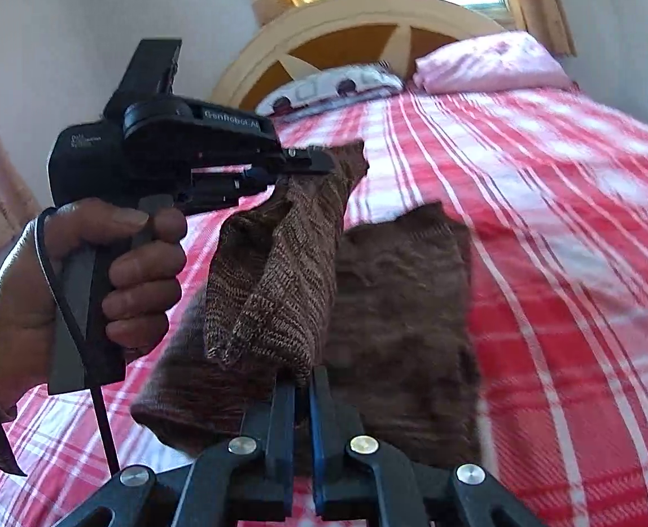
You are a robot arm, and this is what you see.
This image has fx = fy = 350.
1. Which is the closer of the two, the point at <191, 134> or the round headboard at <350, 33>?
the point at <191, 134>
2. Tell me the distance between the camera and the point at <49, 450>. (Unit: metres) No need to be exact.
0.21 meters
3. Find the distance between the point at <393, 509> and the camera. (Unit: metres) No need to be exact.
0.05 meters
